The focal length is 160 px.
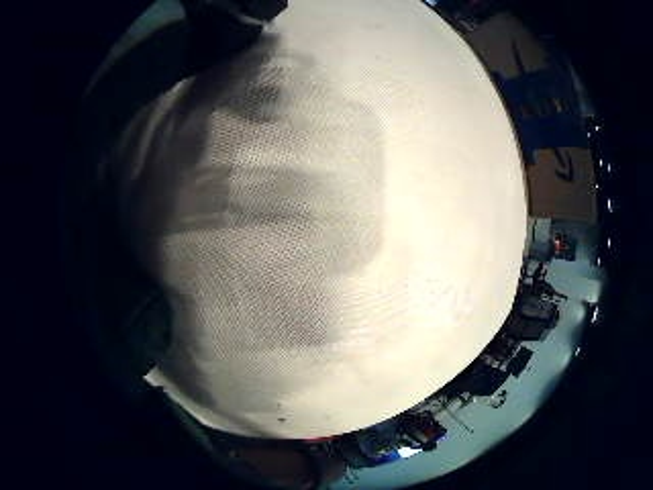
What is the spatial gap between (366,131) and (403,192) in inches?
1.06

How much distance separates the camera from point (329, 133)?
49 mm

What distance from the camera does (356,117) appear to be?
0.053m

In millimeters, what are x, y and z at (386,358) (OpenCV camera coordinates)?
(23, 55, 49)

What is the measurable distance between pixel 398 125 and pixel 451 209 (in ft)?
0.141

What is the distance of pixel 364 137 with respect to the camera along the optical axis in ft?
0.172

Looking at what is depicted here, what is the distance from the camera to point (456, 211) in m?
0.058

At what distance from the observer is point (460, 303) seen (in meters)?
0.051

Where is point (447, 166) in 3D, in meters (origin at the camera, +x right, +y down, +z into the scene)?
(0.054, -0.026, 0.059)

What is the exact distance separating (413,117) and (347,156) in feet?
0.133

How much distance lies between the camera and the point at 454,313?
5.2 cm

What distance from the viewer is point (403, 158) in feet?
0.177

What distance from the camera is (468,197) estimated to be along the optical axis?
0.189 ft

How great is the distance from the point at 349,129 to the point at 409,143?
2.5 centimetres

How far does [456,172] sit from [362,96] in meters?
0.055

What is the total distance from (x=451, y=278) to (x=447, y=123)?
2.92 inches

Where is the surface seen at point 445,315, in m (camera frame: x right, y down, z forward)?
(0.052, 0.041, 0.053)

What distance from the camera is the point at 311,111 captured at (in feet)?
0.159
